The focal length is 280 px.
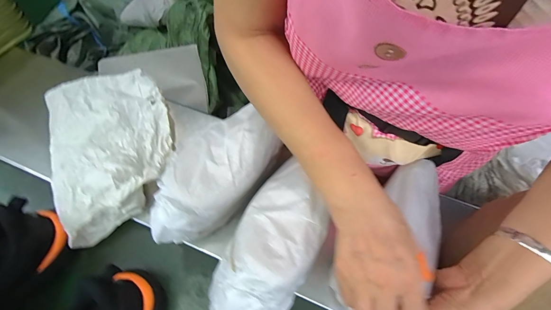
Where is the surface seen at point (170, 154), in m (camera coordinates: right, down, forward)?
(-0.194, -0.001, 0.514)

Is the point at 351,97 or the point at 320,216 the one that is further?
the point at 320,216

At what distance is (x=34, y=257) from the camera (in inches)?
15.89

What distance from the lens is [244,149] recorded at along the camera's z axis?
0.37 metres

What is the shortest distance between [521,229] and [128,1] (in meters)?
1.35

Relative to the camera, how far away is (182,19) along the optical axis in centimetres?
92.4

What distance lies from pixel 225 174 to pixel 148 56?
2.725 ft

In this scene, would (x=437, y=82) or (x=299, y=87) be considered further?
(x=299, y=87)

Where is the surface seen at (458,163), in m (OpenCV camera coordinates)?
(0.243, 0.012, 0.369)

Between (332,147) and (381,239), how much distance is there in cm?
9.5

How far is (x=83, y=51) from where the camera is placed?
3.842ft

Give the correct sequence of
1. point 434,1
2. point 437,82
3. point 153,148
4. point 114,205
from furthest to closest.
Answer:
point 153,148
point 114,205
point 437,82
point 434,1

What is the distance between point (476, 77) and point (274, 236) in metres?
0.23

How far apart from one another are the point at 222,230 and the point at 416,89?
358mm

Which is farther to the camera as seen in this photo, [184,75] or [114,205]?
[184,75]

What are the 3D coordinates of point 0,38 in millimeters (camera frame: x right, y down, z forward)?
(-635, -270, 642)

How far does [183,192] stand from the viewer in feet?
1.12

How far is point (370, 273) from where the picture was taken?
0.818ft

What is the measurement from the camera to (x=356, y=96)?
10.23 inches

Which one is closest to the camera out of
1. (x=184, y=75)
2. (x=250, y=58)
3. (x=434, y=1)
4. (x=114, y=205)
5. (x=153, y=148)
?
(x=434, y=1)

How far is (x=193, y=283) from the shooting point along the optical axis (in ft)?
1.45

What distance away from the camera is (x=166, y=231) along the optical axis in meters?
0.36

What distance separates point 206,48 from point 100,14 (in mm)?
563
